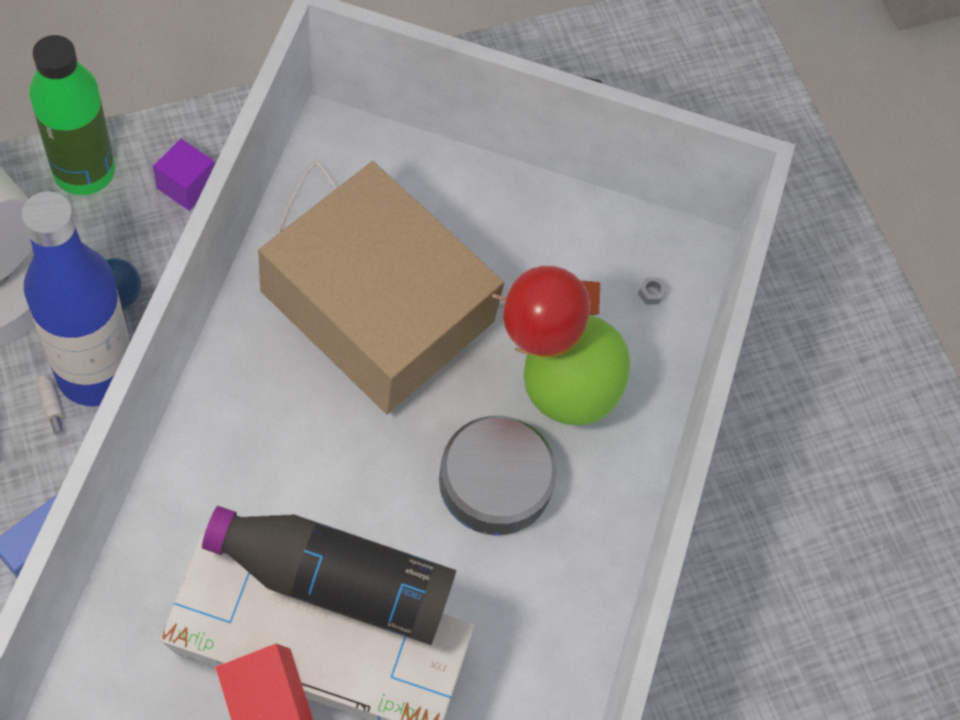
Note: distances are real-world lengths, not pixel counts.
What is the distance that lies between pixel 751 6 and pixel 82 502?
747 millimetres

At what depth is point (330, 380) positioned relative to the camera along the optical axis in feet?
3.858

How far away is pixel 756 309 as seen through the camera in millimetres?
1241

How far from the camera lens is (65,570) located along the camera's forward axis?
1.024 m

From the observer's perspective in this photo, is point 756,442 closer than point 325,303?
No

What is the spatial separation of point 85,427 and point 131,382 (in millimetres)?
129

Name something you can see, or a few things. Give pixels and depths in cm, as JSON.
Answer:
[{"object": "box", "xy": [379, 285], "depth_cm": 111.6}, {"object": "bottle", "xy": [72, 302], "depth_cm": 101.7}]

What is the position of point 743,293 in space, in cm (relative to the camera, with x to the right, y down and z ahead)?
(19.0, -4.8, 110.7)

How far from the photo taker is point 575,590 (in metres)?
1.121

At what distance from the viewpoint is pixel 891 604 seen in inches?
44.95

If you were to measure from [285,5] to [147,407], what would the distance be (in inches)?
55.16

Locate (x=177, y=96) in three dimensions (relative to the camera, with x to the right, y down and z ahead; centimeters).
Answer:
(-44.9, -39.1, 228.0)

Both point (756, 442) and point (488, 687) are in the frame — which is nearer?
point (488, 687)

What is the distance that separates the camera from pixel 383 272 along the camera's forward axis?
1.121m

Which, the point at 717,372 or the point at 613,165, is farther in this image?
the point at 613,165

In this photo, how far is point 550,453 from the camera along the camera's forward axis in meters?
1.130

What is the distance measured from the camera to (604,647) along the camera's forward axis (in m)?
1.104

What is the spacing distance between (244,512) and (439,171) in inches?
13.13
